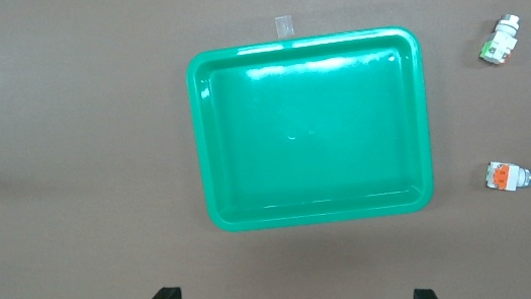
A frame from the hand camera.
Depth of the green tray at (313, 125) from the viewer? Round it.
About 23 inches.
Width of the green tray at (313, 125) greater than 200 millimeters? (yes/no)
Yes.
